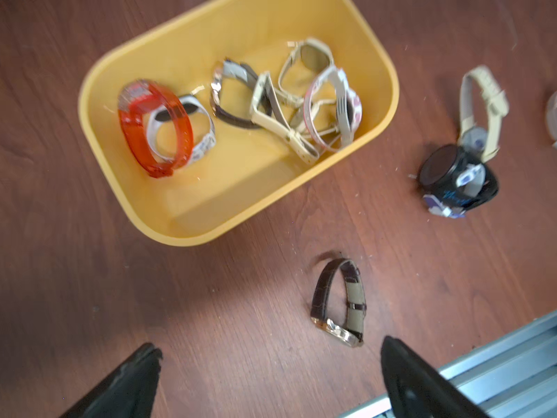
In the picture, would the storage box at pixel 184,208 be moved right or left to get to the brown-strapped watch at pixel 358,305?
Right
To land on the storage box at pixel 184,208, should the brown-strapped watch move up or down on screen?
Up
